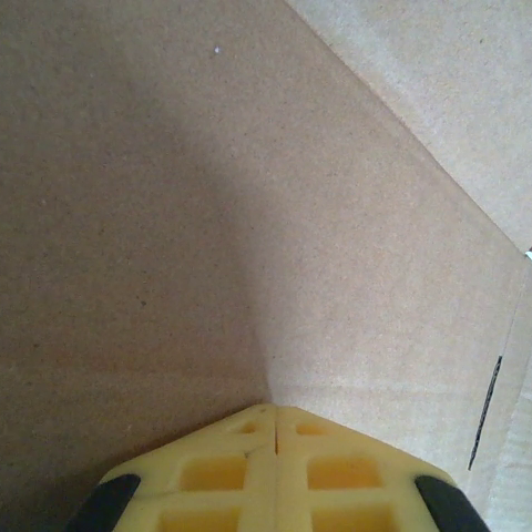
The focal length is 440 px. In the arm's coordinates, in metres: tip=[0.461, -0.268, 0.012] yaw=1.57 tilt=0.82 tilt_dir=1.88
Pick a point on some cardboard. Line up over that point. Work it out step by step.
Cardboard: at (464, 71)
Where the gripper would land: (260, 421)
Error right in the picture ~ 0.078 m
Error up in the picture ~ 0.081 m
Picture right, in the arm's axes = (cos(yaw), sin(yaw)) = (cos(1.57), sin(1.57)) = (0.001, 1.000)
Picture up, in the arm's axes = (-sin(yaw), cos(yaw)) = (-1.000, 0.001)
Move = error right * picture right + error up * picture up = 0.078 * (0.001, 1.000) + 0.081 * (-1.000, 0.001) = (-0.081, 0.078) m
Target = tip + move = (0.461, -0.268) + (-0.081, 0.078) = (0.380, -0.190) m
Length of the move = sqrt((-0.081)**2 + 0.078**2) = 0.112 m
Lined up to begin with (within 0.02 m)? 0.112 >= 0.02, so no
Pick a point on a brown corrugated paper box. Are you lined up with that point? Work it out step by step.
Brown corrugated paper box: at (186, 218)
Where the gripper would land: (260, 421)
Error right in the picture ~ -0.017 m
Error up in the picture ~ 0.046 m
Picture right, in the arm's axes = (cos(yaw), sin(yaw)) = (cos(1.57), sin(1.57)) = (0.001, 1.000)
Picture up, in the arm's axes = (-sin(yaw), cos(yaw)) = (-1.000, 0.001)
Move = error right * picture right + error up * picture up = -0.017 * (0.001, 1.000) + 0.046 * (-1.000, 0.001) = (-0.046, -0.017) m
Target = tip + move = (0.461, -0.268) + (-0.046, -0.017) = (0.415, -0.285) m
Length of the move = sqrt((-0.046)**2 + (-0.017)**2) = 0.049 m
Lined up (within 0.02 m)? 0.049 >= 0.02, so no
